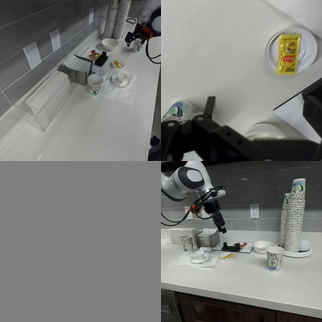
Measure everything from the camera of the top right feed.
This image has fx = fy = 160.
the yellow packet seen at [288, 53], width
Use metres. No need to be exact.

Roughly 0.04 metres.

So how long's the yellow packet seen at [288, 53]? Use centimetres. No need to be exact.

About 8 centimetres.

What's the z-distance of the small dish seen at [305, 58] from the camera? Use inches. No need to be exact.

It's roughly 12 inches from the lens.

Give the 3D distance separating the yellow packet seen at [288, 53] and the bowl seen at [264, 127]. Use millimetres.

About 193 millimetres, straight-line.

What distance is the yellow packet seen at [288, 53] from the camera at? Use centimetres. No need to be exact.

The camera is 31 centimetres from the yellow packet seen at [288, 53].

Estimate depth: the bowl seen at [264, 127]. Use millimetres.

It's about 405 millimetres away.

